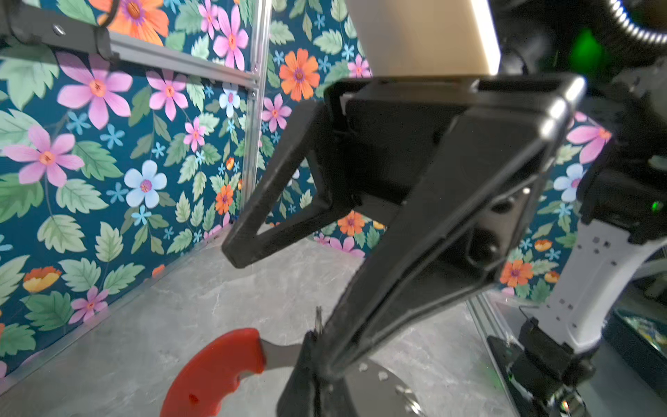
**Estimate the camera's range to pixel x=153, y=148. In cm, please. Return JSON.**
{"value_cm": 44.4}

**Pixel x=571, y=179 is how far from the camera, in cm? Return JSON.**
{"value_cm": 57.9}

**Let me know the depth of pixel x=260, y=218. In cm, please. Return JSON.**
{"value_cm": 10.4}

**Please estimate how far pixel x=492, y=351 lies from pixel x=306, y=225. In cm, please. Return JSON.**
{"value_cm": 60.2}

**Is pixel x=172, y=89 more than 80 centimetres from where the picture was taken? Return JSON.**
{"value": false}

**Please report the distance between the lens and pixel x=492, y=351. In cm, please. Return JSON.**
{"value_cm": 50.2}

